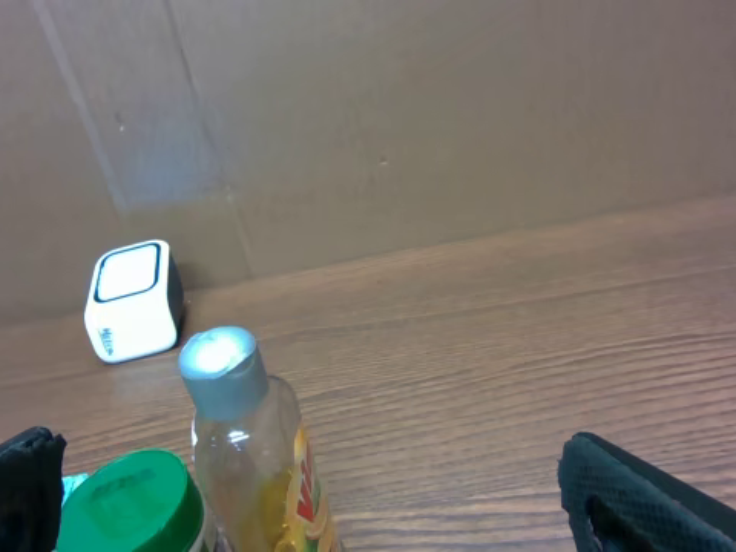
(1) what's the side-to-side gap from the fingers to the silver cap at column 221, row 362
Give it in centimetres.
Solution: left: 3.8 centimetres
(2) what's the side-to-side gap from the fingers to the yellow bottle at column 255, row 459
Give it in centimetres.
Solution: left: 2.7 centimetres
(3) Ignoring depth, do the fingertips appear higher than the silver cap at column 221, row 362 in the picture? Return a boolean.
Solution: false
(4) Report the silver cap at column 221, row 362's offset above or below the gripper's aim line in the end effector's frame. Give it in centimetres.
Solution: down: 3.5 centimetres
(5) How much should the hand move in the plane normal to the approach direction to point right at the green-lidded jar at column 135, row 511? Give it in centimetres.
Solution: left: 8.9 centimetres, down: 12.7 centimetres
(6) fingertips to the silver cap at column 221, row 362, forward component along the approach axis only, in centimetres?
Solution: 8.1 centimetres
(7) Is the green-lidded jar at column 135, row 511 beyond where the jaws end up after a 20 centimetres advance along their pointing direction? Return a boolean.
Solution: false
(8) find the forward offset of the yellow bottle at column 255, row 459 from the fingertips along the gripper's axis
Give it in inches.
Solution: 2.9 inches
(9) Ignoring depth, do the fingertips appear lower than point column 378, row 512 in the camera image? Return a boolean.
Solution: false
